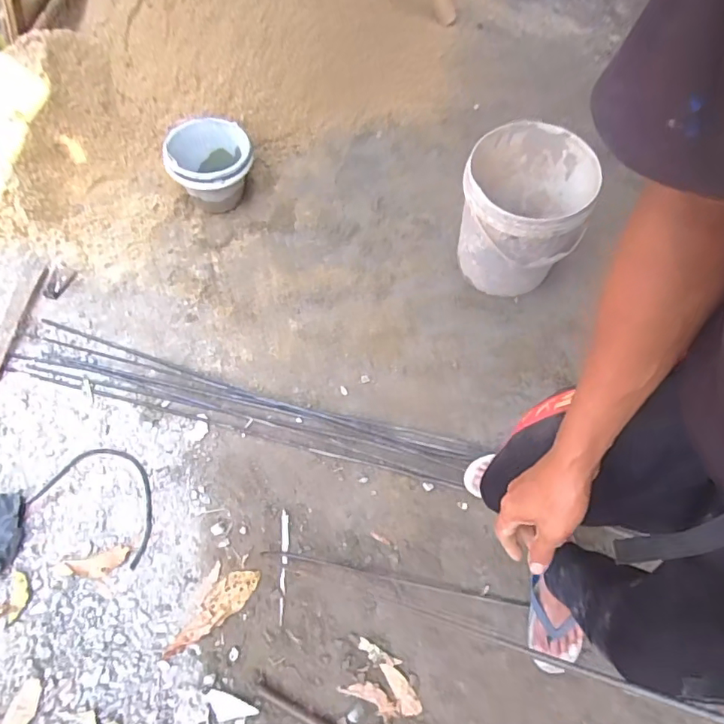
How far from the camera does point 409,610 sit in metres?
1.138

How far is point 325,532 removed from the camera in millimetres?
1219

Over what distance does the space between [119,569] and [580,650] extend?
103.8 centimetres

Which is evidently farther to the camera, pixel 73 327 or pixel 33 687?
pixel 73 327

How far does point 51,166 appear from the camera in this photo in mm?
1771

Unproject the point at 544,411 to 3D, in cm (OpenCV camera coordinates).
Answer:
(22.0, 6.0, 61.2)

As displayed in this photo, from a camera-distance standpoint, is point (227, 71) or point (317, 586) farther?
point (227, 71)

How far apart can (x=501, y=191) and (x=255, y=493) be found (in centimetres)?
110.5

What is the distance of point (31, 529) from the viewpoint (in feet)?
4.002

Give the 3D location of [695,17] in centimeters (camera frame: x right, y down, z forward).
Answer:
(14.7, -15.2, 22.4)

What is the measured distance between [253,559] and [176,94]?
1.554 m

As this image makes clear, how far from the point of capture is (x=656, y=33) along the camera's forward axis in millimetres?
247

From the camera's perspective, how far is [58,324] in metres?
1.517

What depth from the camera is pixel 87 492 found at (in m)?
1.273

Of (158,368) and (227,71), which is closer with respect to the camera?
(158,368)

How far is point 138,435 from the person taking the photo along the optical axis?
4.415 ft

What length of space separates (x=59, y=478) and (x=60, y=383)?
28.3cm

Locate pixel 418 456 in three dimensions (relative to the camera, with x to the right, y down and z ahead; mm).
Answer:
(143, 238, 1282)

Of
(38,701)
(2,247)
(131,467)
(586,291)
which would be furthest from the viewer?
(2,247)

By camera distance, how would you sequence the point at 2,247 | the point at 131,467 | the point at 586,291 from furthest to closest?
the point at 2,247 > the point at 586,291 > the point at 131,467

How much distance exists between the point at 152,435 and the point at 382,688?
82.3 cm

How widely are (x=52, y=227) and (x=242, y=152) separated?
2.261 ft

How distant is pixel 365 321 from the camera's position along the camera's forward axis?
1.513 m
